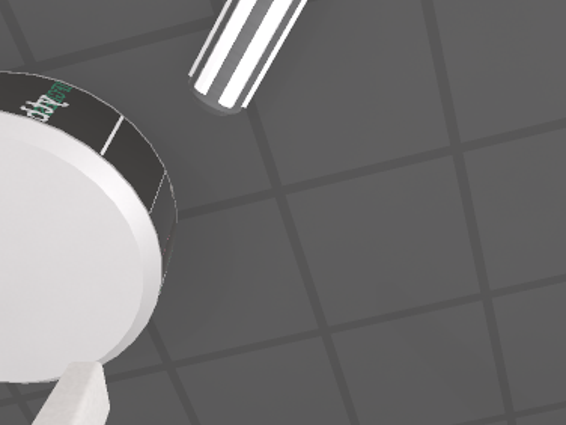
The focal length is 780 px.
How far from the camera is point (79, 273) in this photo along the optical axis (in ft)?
0.69

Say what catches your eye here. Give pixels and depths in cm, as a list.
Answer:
- can (6, 228): 20.3 cm

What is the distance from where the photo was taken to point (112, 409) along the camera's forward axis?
0.28 m

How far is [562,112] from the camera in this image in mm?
219

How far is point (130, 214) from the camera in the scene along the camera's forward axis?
0.20m

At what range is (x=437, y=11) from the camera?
206 mm

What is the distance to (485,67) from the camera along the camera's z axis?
0.21 metres

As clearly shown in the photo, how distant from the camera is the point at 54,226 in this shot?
202 millimetres
